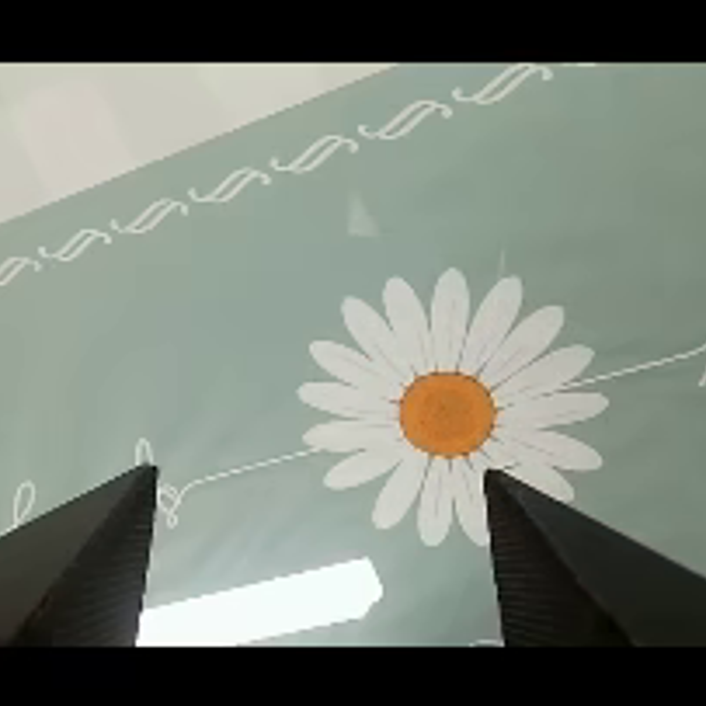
The point at (627, 231) lies at roughly 0.30 m from the camera.
Between the point at (189, 579) and the point at (509, 99), the one closer to the camera is the point at (509, 99).
The vector from the point at (641, 485) to the point at (627, 231) has a length of 0.10 m.
The point at (314, 154) is at a depth of 0.31 m.
